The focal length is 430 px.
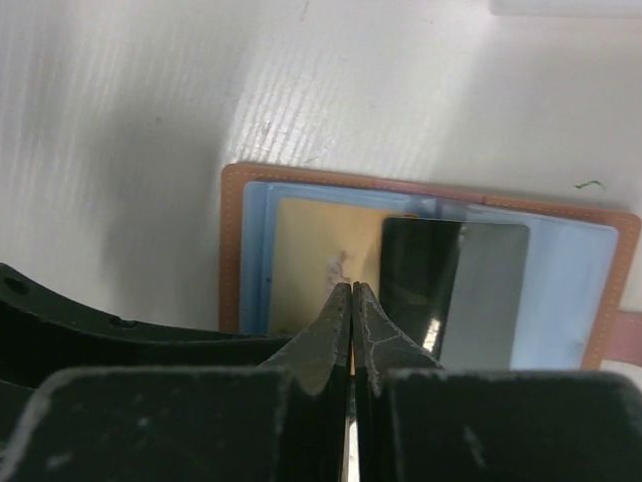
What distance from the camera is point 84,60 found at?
0.571 feet

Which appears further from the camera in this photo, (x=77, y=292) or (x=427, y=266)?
(x=77, y=292)

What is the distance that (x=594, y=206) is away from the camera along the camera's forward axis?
0.157m

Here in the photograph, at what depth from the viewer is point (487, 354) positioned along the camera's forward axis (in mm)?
169

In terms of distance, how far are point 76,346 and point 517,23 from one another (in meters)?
0.178

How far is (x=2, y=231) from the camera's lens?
0.200 metres

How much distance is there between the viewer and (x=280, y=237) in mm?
176

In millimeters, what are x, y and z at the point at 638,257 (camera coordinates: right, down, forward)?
(124, 6, 159)

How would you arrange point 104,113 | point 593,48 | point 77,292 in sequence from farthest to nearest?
point 77,292 > point 104,113 > point 593,48

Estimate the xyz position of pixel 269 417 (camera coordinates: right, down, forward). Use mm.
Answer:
(-4, 13, 33)

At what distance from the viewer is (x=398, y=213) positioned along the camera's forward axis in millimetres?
165

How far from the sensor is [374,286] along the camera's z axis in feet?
0.562

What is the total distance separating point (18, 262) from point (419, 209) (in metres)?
0.178

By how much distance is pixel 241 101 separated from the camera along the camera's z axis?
168 mm

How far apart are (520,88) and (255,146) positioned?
10.1cm

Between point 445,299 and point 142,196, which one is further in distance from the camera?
point 142,196

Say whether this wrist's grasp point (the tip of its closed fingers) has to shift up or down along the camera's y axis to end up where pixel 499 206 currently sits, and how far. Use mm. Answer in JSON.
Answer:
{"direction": "up", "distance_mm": 31}

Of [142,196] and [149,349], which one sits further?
[142,196]

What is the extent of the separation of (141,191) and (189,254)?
0.032m

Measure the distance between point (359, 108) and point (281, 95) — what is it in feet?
0.098

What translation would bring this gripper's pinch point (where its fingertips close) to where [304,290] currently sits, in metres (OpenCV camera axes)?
(-0.017, 0.003, 0.029)

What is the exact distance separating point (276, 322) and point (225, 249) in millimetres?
37

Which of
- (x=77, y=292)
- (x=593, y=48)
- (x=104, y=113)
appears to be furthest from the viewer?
(x=77, y=292)

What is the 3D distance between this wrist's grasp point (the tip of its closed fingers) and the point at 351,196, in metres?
0.039

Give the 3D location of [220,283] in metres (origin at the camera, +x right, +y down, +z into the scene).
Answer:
(-0.042, 0.018, 0.189)

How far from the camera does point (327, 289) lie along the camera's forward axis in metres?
0.177

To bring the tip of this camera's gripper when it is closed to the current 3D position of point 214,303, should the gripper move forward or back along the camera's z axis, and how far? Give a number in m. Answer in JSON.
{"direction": "forward", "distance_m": 0.044}
